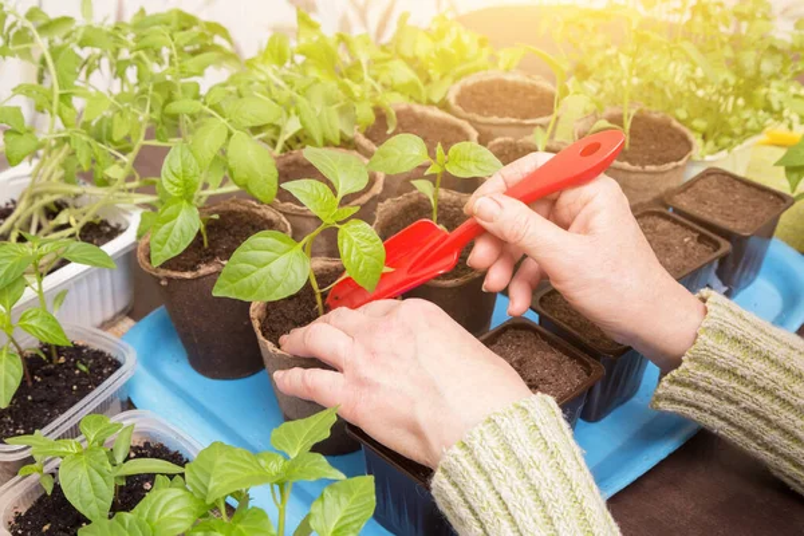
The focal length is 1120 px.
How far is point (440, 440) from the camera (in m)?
0.478
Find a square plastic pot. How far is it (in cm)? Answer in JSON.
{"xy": [609, 358], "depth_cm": 59.1}
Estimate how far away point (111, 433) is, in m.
0.493
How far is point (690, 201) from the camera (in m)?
0.718
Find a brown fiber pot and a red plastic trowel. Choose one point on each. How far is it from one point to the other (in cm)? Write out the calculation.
Brown fiber pot: at (294, 362), depth ≈ 55.3 cm
Red plastic trowel: at (445, 248), depth ≈ 56.0 cm
Offset in the image plane ≈ 9.4 cm
Depth offset = 56.0 − 55.3 = 0.7 cm
Straight-line distance = √(offset in the image plane² + depth offset²) = √(9.4² + 0.7²) = 9.4 cm
